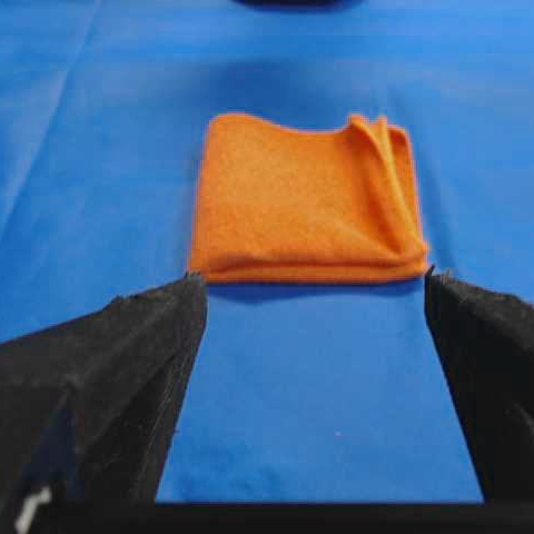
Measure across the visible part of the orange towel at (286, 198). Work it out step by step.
Actual size ≈ 14.3 cm
Edge pixels: (196, 198), (417, 198)
Size in pixels = 417 - 196 = 221 px
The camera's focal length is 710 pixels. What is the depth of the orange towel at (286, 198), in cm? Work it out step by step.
Depth = focal length * actual size / size in pixels = 710 * 14.3 / 221 = 45.9 cm
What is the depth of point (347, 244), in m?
0.41
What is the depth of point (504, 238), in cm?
44.1
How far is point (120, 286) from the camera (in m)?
0.41
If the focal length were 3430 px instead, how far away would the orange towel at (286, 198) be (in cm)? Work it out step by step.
Depth = focal length * actual size / size in pixels = 3430 * 14.3 / 221 = 221.9 cm
